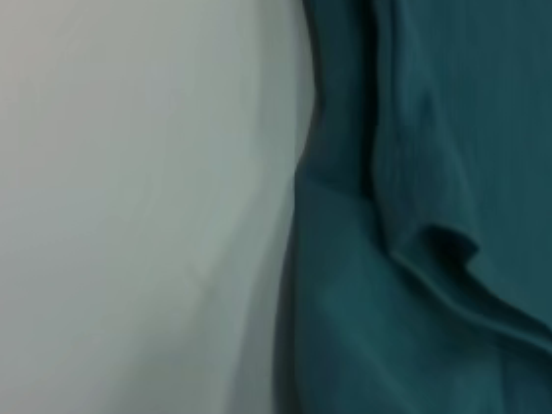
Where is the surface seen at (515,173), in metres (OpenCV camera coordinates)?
(0.069, -0.010, 0.345)

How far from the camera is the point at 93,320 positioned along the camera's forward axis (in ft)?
0.640

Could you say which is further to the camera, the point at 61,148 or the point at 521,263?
the point at 521,263

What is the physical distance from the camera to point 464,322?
0.881ft

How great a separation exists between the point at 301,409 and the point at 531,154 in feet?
0.510

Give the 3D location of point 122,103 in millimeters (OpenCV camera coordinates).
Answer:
(-27, -18, 216)

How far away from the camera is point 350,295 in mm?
238

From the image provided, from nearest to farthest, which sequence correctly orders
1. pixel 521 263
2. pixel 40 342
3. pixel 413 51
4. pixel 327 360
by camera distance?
pixel 40 342 < pixel 327 360 < pixel 413 51 < pixel 521 263

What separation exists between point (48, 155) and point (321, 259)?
0.066 metres

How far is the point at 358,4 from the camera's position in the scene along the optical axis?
0.880ft

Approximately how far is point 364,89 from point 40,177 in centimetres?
9.0

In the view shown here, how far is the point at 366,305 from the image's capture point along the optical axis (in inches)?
9.46

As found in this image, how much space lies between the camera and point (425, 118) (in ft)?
0.834

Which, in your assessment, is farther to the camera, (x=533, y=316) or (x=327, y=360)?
(x=533, y=316)

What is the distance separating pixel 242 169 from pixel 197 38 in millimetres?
27

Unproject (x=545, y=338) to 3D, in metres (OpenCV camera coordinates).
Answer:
(0.066, 0.032, 0.288)

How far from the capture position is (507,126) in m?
0.350

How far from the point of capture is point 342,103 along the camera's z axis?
0.856ft

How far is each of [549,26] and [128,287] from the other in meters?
0.237

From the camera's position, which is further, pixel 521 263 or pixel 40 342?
pixel 521 263

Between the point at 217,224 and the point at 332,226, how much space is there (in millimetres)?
29

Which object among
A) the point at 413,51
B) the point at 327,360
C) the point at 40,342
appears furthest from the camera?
the point at 413,51

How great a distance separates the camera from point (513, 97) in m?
0.359
